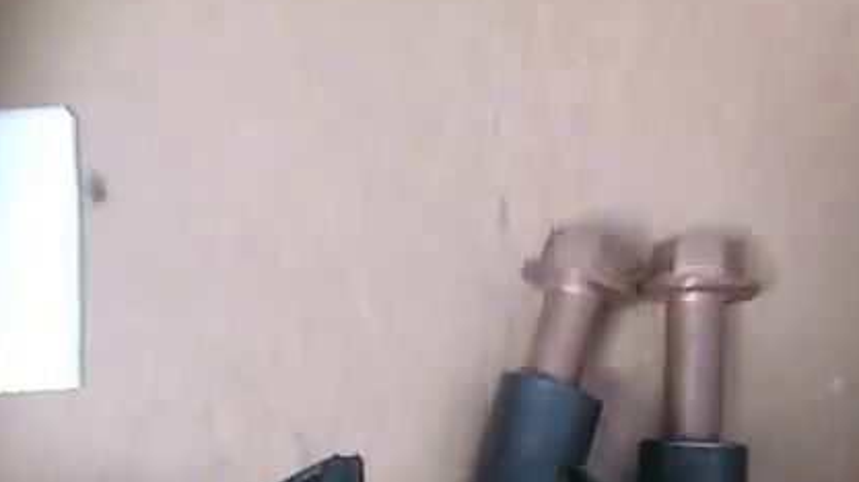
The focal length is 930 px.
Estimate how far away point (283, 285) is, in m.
0.17
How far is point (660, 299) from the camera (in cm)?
16.5
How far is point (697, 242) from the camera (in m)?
0.16
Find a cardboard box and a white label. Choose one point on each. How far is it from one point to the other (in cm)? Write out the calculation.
Cardboard box: at (281, 25), depth ≈ 17.6 cm
White label: at (23, 248), depth ≈ 16.7 cm
Gap in the image plane ≈ 6.2 cm
Depth gap = 17.6 - 16.7 = 0.9 cm
Total distance = √(gap in the image plane² + depth gap²) = √(6.2² + 0.9²) = 6.3 cm
